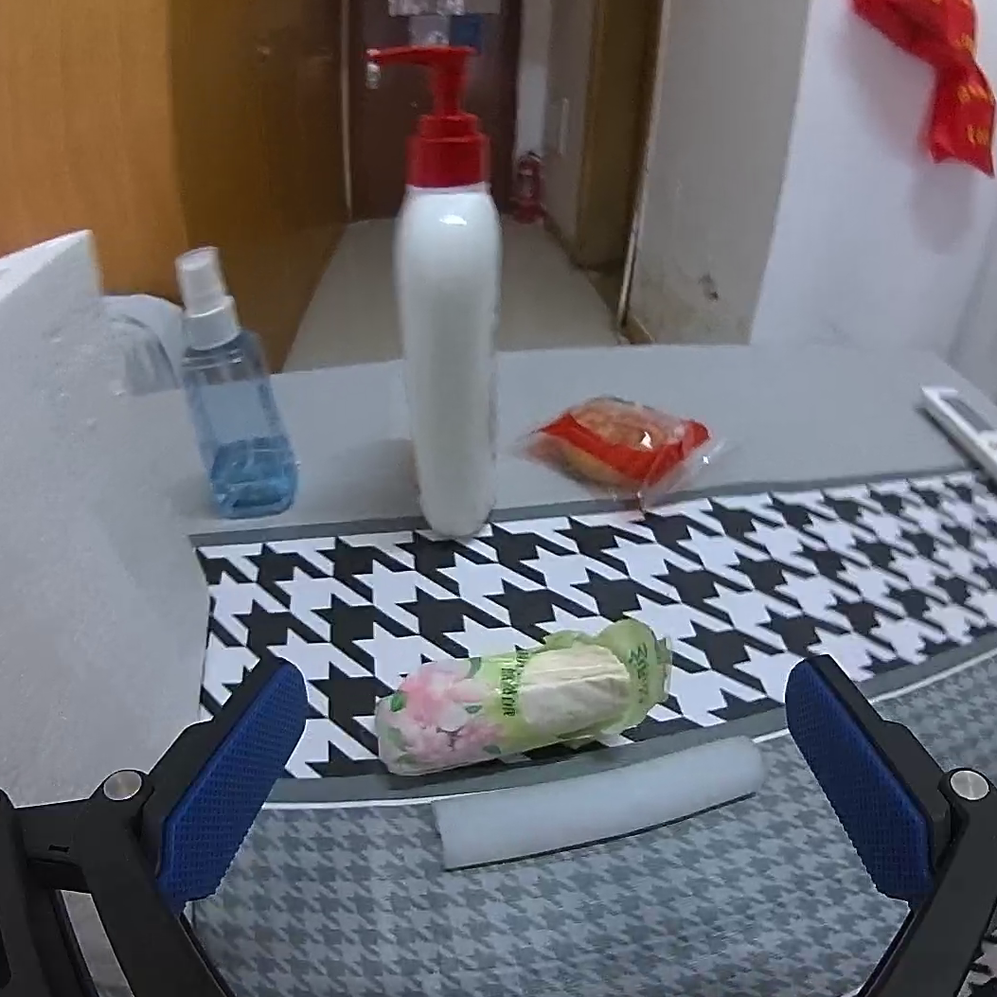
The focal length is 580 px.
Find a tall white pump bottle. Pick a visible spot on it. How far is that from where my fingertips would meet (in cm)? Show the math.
Where the fingertips would meet: pixel (543, 642), depth: about 13.1 cm
Tall white pump bottle: pixel (447, 252), depth: about 18.0 cm
Ahead = object depth - fingertip depth = 18.0 - 13.1 = 4.9 cm
Right of the fingertips: about -3.2 cm
Down from the fingertips: about -11.4 cm
Distance = sqrt(ahead^2 + right^2 + down^2) = sqrt(4.9^2 + (-3.2)^2 + (-11.4)^2) = 12.8 cm
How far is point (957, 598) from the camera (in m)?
0.239
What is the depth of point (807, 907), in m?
0.138
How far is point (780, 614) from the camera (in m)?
0.232
